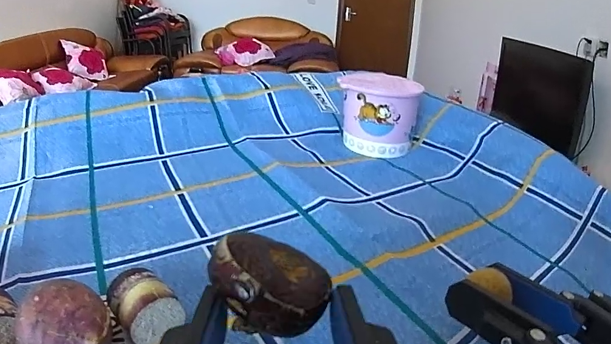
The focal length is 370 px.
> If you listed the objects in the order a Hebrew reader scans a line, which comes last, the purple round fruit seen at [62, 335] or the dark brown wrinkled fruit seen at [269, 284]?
The purple round fruit
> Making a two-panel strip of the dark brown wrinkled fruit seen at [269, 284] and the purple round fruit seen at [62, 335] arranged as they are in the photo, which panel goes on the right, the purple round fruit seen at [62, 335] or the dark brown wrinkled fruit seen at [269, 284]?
The dark brown wrinkled fruit
